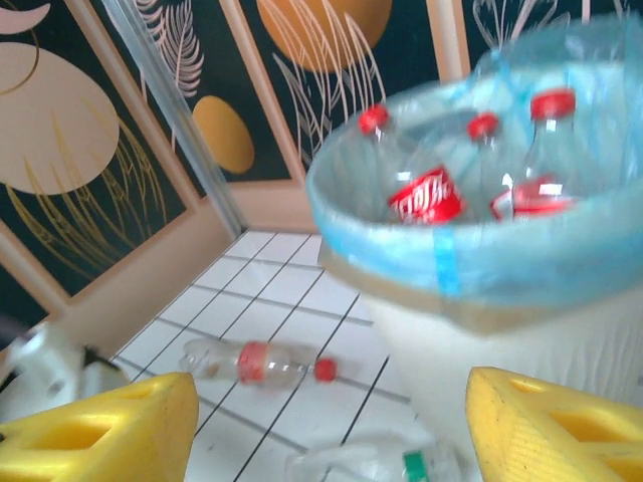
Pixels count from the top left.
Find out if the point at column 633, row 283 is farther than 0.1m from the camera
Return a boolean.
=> True
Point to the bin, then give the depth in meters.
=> column 522, row 301, 0.207m
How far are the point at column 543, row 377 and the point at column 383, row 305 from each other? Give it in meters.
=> 0.116m.
